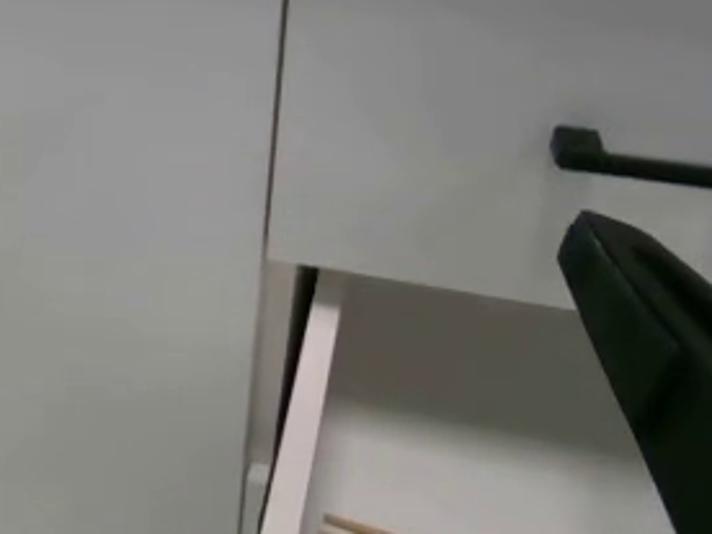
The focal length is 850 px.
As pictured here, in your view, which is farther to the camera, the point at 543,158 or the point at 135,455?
the point at 135,455

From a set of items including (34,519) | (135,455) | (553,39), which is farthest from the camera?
(34,519)

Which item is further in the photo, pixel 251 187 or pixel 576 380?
pixel 576 380

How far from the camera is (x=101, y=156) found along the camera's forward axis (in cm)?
46.8

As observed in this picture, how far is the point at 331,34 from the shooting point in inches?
16.38

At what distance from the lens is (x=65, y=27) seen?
42.0cm

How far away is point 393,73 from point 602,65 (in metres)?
0.094

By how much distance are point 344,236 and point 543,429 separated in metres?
0.266

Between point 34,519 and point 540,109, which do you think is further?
point 34,519

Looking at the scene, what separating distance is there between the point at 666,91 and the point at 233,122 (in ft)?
0.679

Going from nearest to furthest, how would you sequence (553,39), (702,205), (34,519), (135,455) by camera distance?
1. (553,39)
2. (702,205)
3. (135,455)
4. (34,519)

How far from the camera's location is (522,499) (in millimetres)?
617

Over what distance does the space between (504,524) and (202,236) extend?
292mm

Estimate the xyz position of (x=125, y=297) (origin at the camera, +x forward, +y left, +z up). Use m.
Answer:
(0.535, 0.152, -0.020)

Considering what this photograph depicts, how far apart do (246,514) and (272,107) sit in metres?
0.357

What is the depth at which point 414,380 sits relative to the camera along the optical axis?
2.226 feet

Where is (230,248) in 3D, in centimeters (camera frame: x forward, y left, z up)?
(50.2, 7.6, 1.1)

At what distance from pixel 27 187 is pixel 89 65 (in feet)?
0.320

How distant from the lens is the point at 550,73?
42.2 cm

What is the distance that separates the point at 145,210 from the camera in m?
0.489

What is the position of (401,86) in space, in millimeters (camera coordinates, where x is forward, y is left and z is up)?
(430, -20, 89)

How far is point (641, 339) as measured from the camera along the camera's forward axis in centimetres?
11.8

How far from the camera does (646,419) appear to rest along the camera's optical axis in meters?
0.118
